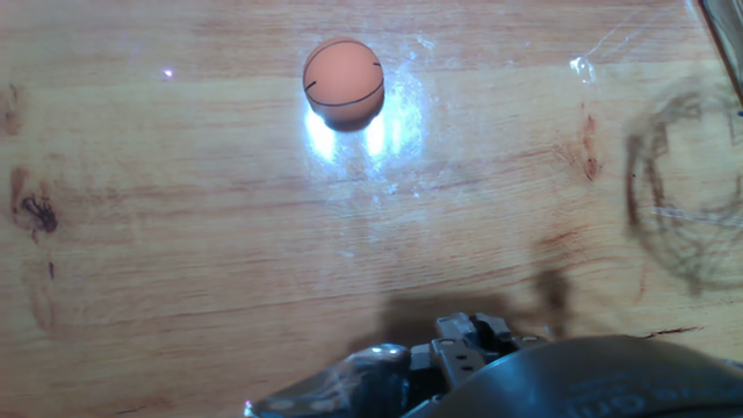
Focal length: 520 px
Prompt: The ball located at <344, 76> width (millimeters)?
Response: About 57 millimetres

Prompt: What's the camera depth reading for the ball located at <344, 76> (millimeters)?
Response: About 367 millimetres

